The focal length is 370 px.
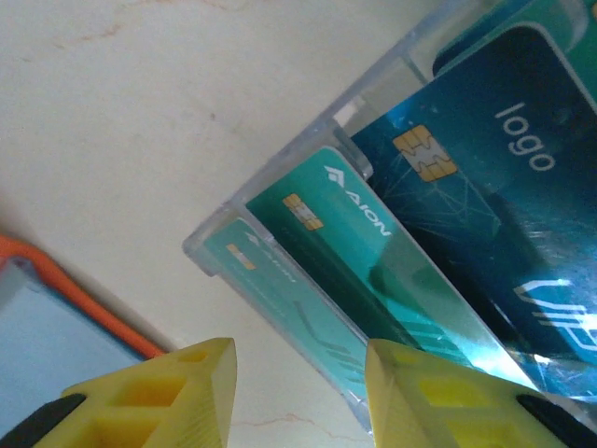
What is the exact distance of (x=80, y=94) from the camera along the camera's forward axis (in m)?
0.128

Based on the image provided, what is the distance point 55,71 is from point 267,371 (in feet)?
0.450

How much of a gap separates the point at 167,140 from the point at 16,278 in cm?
7.5

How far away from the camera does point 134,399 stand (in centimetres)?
7.0

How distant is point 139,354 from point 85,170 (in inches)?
2.91

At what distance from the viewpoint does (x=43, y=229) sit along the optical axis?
136 mm

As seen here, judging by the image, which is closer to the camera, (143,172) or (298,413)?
(143,172)

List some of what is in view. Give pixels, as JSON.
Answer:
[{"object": "clear tray", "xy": [281, 168]}, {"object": "credit cards", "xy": [345, 225]}]

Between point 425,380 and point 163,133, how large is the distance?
11.4 centimetres

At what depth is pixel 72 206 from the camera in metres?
0.135

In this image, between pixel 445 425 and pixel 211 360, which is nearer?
pixel 445 425

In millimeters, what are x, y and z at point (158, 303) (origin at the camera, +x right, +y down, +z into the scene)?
(-55, 31, 144)

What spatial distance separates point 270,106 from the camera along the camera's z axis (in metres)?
0.131

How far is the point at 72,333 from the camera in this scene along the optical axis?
14.3 centimetres

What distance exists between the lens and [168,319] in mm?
145

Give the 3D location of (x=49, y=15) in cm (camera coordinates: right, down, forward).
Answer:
(-8.3, -7.0, 12.2)

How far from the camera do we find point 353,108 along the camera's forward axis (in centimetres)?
13.2

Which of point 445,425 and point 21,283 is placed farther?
point 21,283
